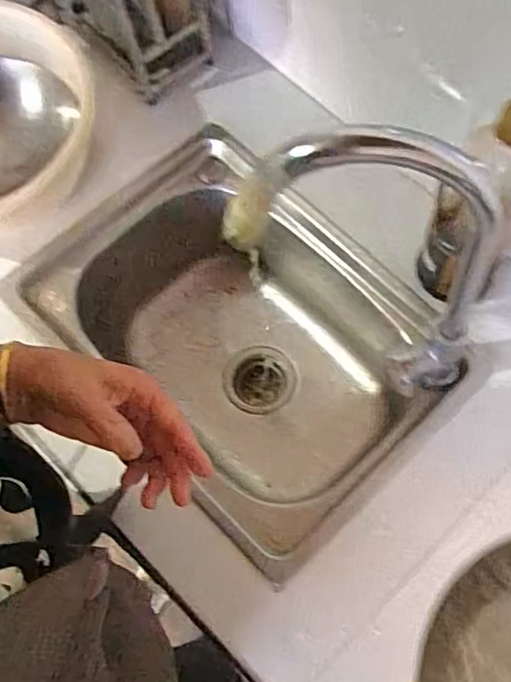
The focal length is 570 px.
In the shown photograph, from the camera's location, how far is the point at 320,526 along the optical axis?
628mm

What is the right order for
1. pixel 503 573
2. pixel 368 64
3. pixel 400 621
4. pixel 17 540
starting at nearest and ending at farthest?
pixel 17 540 < pixel 503 573 < pixel 400 621 < pixel 368 64

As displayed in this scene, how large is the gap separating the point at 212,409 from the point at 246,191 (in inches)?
19.89

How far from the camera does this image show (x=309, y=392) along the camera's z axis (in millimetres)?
879

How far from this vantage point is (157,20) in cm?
81.7

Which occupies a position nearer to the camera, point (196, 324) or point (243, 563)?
point (243, 563)

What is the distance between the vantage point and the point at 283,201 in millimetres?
780

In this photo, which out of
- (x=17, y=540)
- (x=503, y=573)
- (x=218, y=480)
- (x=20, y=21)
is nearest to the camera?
(x=17, y=540)

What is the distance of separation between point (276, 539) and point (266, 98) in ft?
2.025

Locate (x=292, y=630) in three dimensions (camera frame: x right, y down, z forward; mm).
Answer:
(39, 313, 583)

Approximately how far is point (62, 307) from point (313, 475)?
405 mm

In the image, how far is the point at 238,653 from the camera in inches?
22.70

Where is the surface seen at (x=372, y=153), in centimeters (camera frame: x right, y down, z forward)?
(7.9, -12.1, 39.5)

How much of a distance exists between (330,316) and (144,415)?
0.471 metres

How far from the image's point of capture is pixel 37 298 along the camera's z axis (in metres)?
0.794

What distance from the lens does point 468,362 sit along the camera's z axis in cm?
67.9

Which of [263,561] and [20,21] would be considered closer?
[263,561]

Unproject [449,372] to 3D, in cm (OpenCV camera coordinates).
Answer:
(23.8, 3.9, 68.0)

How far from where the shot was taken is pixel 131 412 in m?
0.453

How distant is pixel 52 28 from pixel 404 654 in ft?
2.845

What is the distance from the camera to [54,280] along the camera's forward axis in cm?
81.4

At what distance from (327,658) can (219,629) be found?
0.120 m

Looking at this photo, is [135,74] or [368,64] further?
[368,64]
